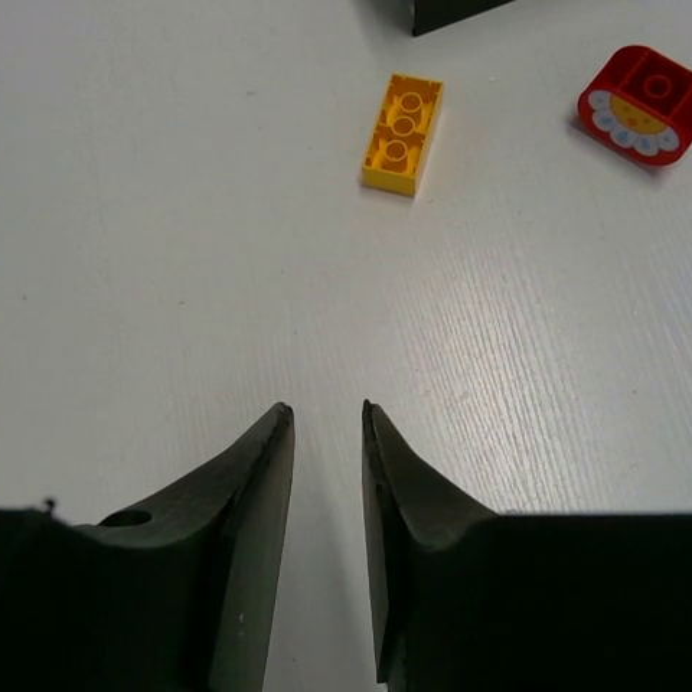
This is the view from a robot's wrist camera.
From the tips of the fingers, how far is it to the red brick near (648, 104)? 264 mm
The orange brick near (402, 133) left of the gripper? No
How far must the jaws travel forward to reach the level of the orange brick near (402, 133)? 230 mm
